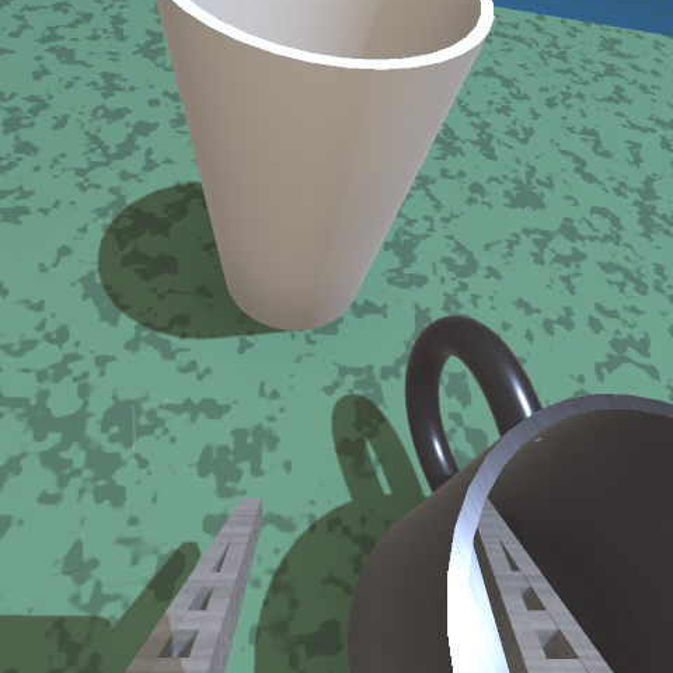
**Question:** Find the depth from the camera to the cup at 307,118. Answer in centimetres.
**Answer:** 10 cm from the camera.

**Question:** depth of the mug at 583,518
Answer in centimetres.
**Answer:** Around 13 cm.

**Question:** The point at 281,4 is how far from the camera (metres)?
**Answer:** About 0.14 m.

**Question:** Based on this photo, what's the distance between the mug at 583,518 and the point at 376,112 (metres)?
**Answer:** 0.12 m or so.

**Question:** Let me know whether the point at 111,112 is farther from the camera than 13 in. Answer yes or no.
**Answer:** No.

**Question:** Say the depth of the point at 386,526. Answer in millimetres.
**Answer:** About 153 mm from the camera.

